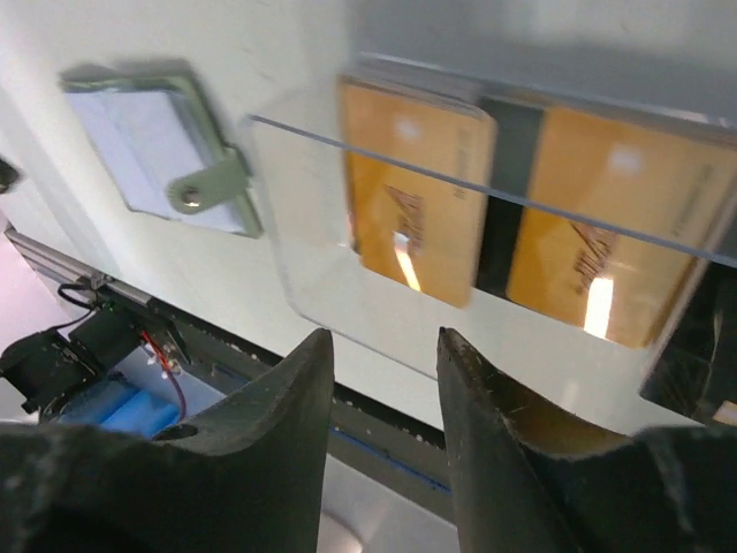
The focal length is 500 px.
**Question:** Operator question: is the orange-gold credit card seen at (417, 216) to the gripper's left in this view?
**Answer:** no

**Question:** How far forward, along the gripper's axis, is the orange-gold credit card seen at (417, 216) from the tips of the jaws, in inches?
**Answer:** 2.3 inches

